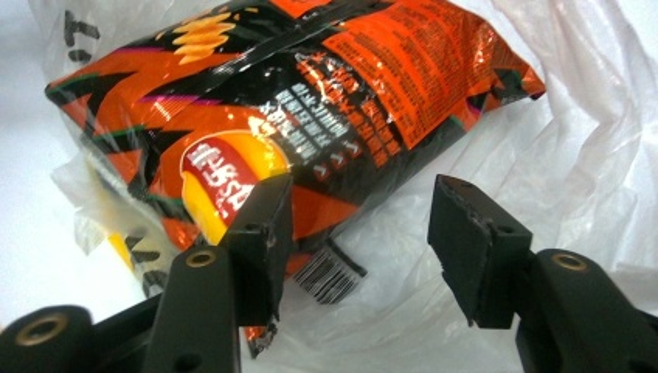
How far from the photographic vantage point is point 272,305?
7.5 cm

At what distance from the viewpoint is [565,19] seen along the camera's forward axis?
268 millimetres

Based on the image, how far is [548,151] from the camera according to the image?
0.206 m

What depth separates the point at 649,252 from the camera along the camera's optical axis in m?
0.178

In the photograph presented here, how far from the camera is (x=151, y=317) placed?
0.219 ft

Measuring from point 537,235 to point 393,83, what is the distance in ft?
0.377

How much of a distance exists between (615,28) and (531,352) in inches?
12.32

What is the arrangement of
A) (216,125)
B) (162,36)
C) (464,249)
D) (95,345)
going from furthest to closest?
1. (162,36)
2. (216,125)
3. (464,249)
4. (95,345)

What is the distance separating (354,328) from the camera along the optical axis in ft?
0.511

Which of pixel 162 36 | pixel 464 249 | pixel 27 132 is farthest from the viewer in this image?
pixel 27 132

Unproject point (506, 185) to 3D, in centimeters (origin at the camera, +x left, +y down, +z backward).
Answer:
(-10.2, 0.0, -19.2)

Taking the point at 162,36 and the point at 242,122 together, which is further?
the point at 162,36

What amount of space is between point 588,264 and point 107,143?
18.3 cm

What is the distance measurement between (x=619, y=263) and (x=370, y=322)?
136 millimetres

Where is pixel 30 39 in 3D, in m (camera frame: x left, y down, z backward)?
(0.217, -0.106, -0.244)

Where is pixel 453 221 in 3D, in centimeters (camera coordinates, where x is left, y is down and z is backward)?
(-3.2, 0.9, -8.6)

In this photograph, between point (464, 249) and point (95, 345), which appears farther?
point (464, 249)

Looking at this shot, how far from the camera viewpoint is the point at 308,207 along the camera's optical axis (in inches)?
5.03

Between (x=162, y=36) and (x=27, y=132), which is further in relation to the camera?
(x=27, y=132)

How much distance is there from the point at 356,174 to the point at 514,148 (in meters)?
0.123

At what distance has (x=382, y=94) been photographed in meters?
0.147

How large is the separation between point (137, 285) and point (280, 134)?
0.108 metres

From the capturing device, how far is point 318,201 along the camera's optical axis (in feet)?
0.427
